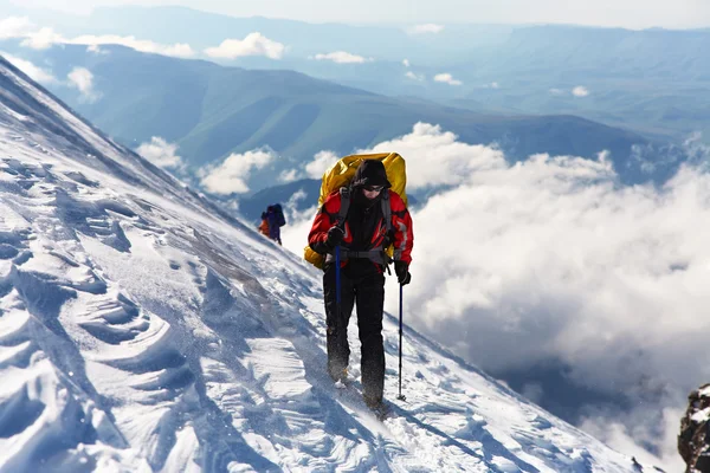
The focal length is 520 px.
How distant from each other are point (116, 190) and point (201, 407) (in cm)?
685

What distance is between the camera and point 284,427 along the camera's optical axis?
448 centimetres

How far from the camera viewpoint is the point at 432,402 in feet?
21.1

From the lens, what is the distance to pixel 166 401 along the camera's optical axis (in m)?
3.91

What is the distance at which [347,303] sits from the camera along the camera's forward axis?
561cm

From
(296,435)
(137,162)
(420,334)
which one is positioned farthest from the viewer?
(137,162)

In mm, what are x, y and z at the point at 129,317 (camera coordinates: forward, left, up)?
(4727, 2040, -734)

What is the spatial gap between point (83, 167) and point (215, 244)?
3.58 m

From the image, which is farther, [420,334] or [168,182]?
[168,182]

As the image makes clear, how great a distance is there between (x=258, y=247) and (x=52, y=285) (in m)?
8.73

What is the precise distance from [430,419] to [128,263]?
391 centimetres

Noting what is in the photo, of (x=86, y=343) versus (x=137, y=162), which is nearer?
(x=86, y=343)

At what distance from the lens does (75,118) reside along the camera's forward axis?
1989cm

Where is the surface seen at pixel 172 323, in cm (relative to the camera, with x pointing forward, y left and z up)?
(513, 180, -85)

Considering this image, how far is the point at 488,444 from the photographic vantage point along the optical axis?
19.2 feet

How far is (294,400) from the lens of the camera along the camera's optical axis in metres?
4.91

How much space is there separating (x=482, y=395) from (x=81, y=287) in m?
6.16

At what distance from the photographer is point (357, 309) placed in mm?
5574

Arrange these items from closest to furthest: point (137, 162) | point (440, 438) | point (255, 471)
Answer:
point (255, 471) → point (440, 438) → point (137, 162)

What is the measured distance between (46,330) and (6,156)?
505 cm

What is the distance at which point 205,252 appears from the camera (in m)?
8.55

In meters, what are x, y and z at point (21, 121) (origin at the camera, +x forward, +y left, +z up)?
(12.67, 8.08, 2.80)

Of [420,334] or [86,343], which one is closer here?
[86,343]
